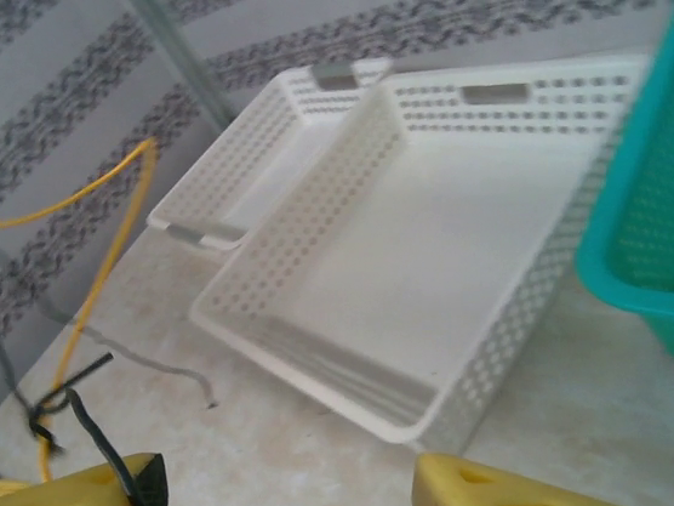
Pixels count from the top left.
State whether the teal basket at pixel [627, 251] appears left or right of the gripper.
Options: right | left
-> right
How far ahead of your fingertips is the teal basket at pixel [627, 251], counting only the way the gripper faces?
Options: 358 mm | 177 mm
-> 177 mm
